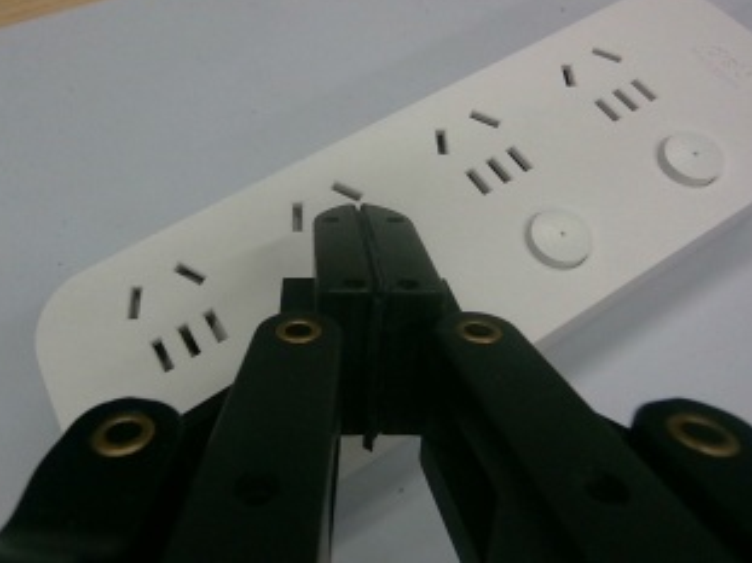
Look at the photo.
Question: If the camera pans steadily, which direction, left or right, makes the power strip drop out of view soonest?
Answer: Left

Question: For someone facing the lens head-on, which arm, right or left, would have to reach across their body to touch the round button at (x=559, y=240)?
Answer: Right

